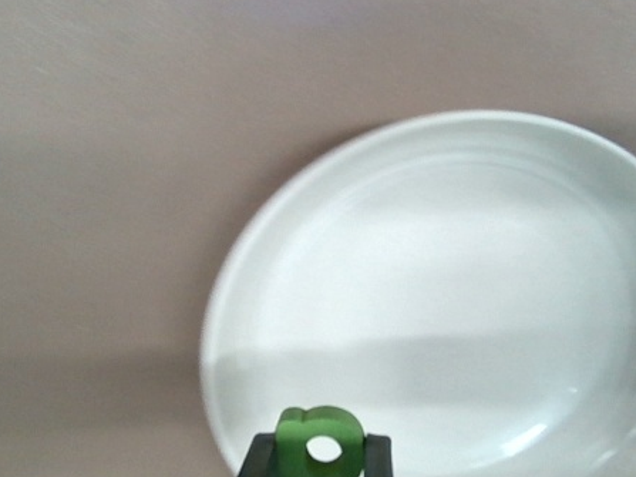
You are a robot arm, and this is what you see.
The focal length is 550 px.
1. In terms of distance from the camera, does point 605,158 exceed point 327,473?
yes
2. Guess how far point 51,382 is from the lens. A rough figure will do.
Approximately 9 in.
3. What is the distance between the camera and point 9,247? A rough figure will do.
9 in, roughly.
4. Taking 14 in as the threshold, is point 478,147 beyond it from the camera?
no
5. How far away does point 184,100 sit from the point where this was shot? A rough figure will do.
Roughly 8 in from the viewpoint.
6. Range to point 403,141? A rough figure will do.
Point 403,141 sits about 7 in away.
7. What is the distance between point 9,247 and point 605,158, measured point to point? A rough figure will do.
I get 9 in.
